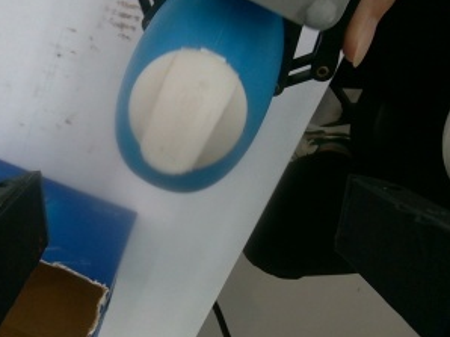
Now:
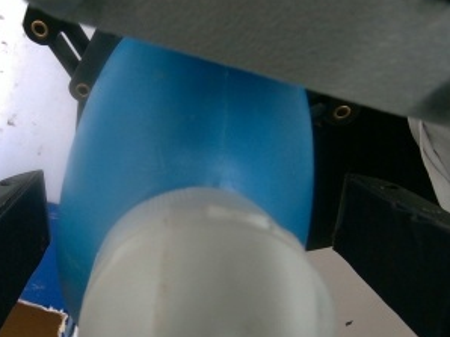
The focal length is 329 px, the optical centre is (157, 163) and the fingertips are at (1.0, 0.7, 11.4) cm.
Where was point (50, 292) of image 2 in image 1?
[95, 269]
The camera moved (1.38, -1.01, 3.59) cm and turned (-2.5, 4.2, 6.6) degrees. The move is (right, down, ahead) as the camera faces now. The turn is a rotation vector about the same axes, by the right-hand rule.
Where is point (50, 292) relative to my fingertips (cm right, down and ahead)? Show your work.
Match in image 1: (95, 269)
Lens distortion: small
Corrected for the turn = (95, 269) rotated by (2.5, -4.2, -6.6) degrees = (83, 263)
Disparity in x = 83 - 50 = 33 px
Pixels from centre = 83 - 157 = -74 px
Depth = (focal length * move right - pixels from centre * move ahead) / disparity = (329 * 1.38 - (-74) * 3.59) / 33 = (454.02 - (-265.66)) / 33 = 719.68 / 33 = 21.8 cm
Right of the camera = (x - centre x) * depth / focal length = (50 - 157) * 21.8 / 329 = -7.1 cm
Down from the camera = (y - centre y) * depth / focal length = (292 - 163) * 21.8 / 329 = 8.5 cm
Offset = (right, down, depth) - fingertips = (-7.1, 8.5, 21.8) - (1.0, 0.7, 11.4) = (-8.1, 7.8, 10.4) cm
Between the fingers? no
